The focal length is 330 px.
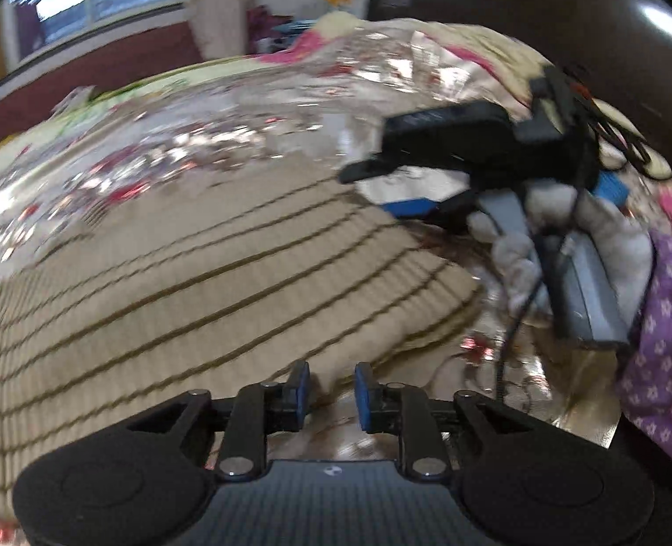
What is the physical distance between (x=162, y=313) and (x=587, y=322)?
25.6 centimetres

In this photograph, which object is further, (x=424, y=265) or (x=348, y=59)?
(x=348, y=59)

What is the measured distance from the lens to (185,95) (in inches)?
26.75

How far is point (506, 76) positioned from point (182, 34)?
1.86 meters

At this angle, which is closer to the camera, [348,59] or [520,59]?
[520,59]

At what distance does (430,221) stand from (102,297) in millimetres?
273

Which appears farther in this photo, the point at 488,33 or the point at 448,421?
the point at 488,33

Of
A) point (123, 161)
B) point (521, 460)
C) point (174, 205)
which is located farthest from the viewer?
point (123, 161)

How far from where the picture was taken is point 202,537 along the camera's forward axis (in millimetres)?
36

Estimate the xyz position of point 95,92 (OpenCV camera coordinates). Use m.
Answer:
(-1.223, -0.959, 1.157)

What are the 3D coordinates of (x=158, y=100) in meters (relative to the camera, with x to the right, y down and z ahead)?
(-0.452, -0.455, 0.675)

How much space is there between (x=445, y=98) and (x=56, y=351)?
0.76 metres

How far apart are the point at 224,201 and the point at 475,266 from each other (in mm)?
228

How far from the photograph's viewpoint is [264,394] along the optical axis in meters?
0.10

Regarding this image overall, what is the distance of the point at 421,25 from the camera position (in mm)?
683

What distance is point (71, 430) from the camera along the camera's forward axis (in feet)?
0.44

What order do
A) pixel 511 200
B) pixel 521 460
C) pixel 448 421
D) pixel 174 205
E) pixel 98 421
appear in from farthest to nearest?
pixel 174 205 > pixel 511 200 > pixel 98 421 > pixel 448 421 > pixel 521 460

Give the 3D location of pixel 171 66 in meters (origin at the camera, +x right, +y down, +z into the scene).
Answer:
(-0.955, -1.238, 1.479)

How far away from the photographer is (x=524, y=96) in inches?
21.89

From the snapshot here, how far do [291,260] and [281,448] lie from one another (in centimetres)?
13.5

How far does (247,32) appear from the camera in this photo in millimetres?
1545

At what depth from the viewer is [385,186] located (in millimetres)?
329

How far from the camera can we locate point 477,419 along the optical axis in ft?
0.24
